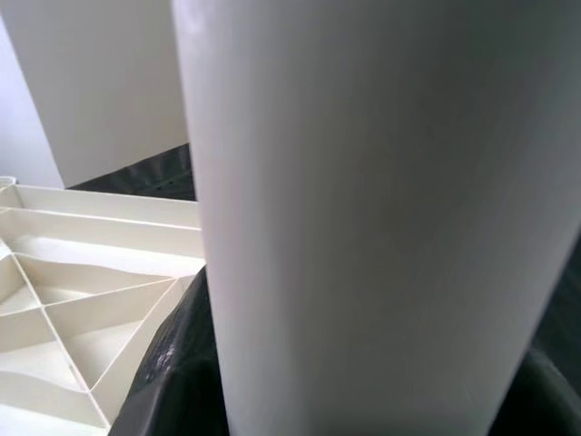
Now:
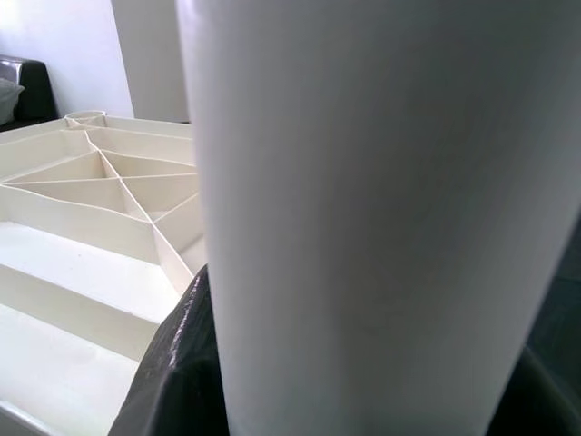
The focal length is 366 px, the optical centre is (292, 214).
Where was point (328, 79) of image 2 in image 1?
out of view
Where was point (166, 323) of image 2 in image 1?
on the gripper
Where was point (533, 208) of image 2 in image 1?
out of view
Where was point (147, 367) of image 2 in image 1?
on the gripper
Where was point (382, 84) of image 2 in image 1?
out of view
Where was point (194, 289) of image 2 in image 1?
on the gripper
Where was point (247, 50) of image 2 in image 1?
out of view
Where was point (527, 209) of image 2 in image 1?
out of view
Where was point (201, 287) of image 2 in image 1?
on the gripper
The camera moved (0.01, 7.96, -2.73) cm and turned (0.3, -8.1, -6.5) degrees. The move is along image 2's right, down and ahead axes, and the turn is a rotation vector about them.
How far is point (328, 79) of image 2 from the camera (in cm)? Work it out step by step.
In image 1: out of view, so can't triangulate
Depth ~ 4.2 cm
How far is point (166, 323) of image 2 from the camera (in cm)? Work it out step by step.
In image 1: it moves with the camera, so can't triangulate
Depth ~ 6.8 cm
